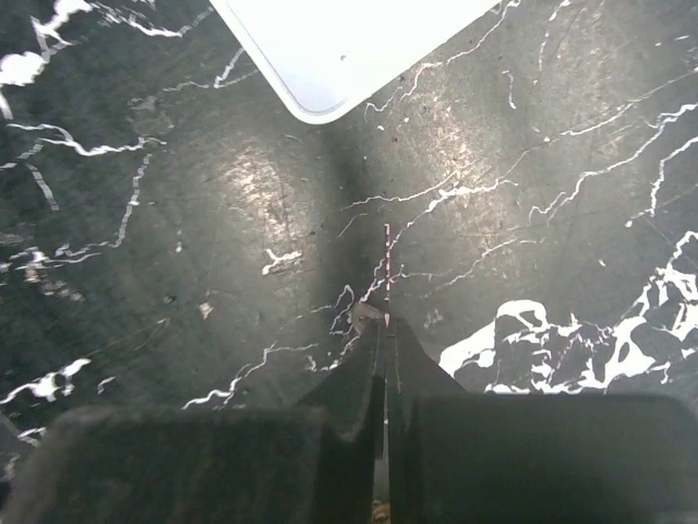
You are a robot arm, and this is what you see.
Give me the range from the camera to the spot at pixel (505,193). (Unit: mm) Answer: 170 millimeters.
Give me the range from the camera to the spot at pixel (697,286). (Unit: mm) Answer: 179 millimeters.
Give me the range from the camera to the spot at pixel (425,263). (Unit: mm) Answer: 178 millimeters.
